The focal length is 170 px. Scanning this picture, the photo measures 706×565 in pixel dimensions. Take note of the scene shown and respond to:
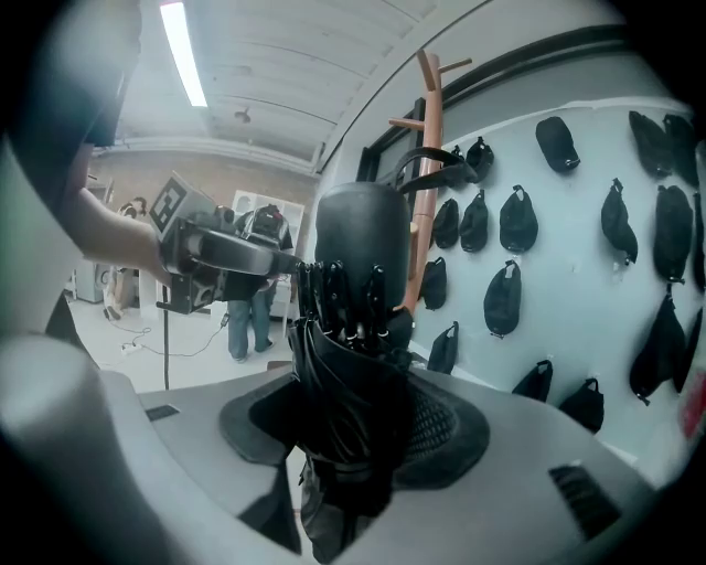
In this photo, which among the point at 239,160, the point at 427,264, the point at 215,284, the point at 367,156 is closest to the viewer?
the point at 215,284

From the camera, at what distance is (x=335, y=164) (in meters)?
1.735

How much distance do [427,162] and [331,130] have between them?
2509mm

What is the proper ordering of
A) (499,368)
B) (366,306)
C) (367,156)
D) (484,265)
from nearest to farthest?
(366,306) → (499,368) → (484,265) → (367,156)

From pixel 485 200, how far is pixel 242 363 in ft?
7.368

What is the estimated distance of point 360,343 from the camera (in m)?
0.084

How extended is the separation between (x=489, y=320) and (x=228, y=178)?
336.3 cm

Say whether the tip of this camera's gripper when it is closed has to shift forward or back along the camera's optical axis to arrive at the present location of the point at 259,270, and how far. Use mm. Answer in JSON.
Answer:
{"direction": "forward", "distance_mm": 30}

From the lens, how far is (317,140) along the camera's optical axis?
2.033 metres

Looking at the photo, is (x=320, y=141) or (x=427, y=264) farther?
(x=320, y=141)

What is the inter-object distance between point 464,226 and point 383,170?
4.561ft

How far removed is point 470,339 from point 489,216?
543mm

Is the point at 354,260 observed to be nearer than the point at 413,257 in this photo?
Yes

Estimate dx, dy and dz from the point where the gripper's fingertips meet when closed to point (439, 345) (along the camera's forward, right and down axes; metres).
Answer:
(0.571, 0.392, 0.231)

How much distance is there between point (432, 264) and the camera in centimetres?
79.9

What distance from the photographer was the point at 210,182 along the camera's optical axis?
187.5cm

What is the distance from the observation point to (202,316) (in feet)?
6.635

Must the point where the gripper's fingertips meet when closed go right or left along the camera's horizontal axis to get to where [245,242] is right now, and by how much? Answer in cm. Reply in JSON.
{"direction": "left", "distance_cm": 8.9}

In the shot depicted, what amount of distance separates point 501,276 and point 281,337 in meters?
2.398

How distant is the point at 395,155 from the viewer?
4.621 feet

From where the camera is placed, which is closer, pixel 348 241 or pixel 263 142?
pixel 348 241

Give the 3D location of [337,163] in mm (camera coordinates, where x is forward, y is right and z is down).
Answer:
(1714, -198, -1398)

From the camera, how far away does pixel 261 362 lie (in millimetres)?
1513

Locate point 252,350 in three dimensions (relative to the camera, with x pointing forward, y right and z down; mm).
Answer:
(1658, -1160, 771)

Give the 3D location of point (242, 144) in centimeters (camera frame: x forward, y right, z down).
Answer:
(173.6, -162.7, -202.5)

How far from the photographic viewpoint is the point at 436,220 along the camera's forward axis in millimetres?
798

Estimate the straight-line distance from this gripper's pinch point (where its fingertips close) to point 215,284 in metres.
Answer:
0.203
